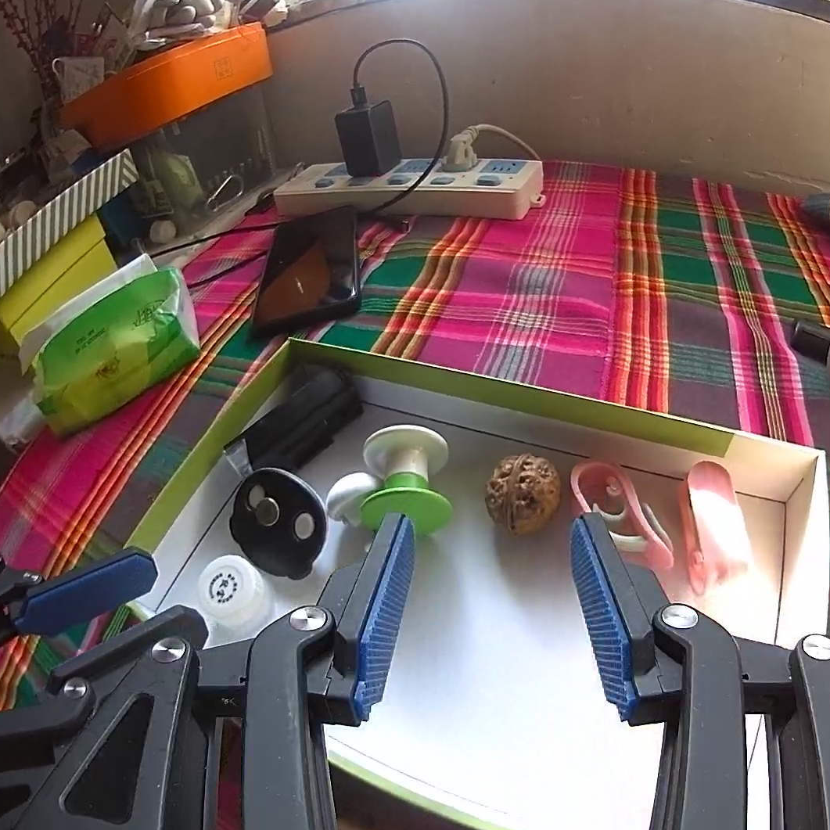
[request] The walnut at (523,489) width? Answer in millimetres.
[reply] 27 millimetres
